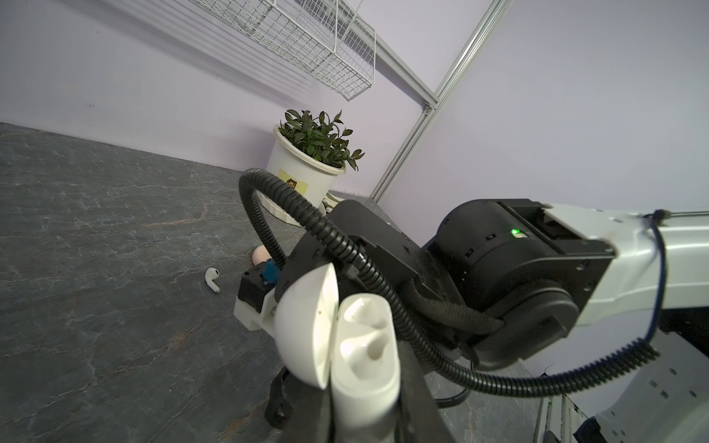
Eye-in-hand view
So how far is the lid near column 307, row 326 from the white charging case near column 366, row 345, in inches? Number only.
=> 0.7
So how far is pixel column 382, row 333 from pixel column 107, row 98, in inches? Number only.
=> 22.7
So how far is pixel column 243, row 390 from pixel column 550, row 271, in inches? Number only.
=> 11.4
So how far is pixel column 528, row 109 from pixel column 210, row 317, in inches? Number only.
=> 34.5
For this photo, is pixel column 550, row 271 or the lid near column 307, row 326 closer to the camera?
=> lid near column 307, row 326
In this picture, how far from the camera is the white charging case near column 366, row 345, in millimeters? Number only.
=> 73
